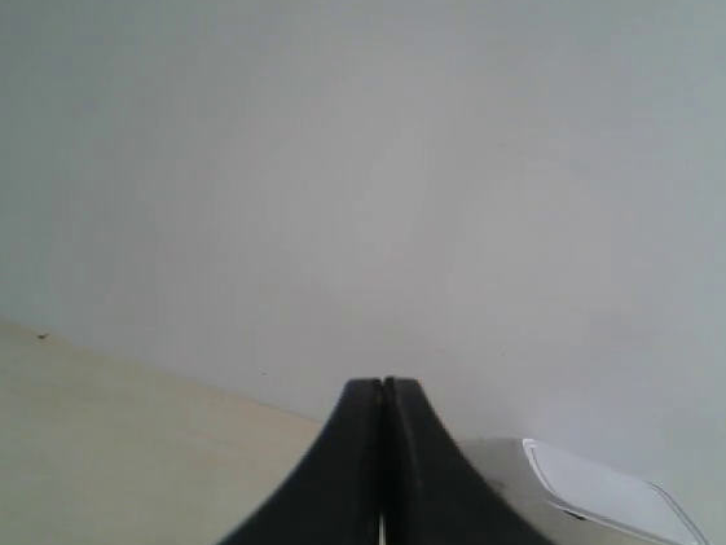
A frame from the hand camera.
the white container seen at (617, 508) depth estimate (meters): 0.628
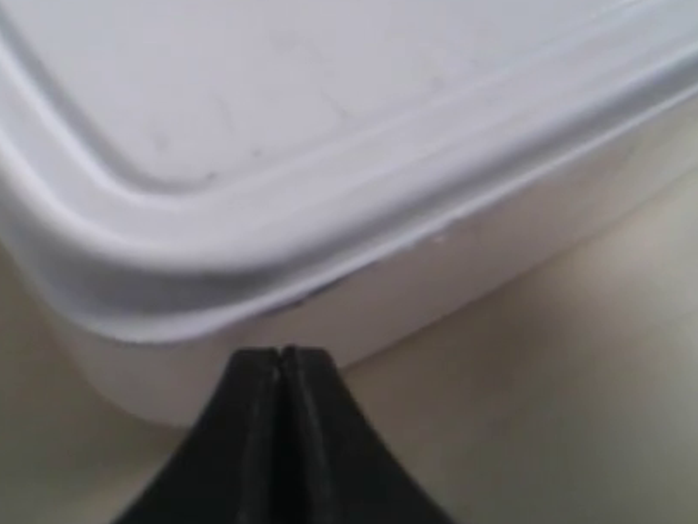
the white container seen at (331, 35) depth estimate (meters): 0.122
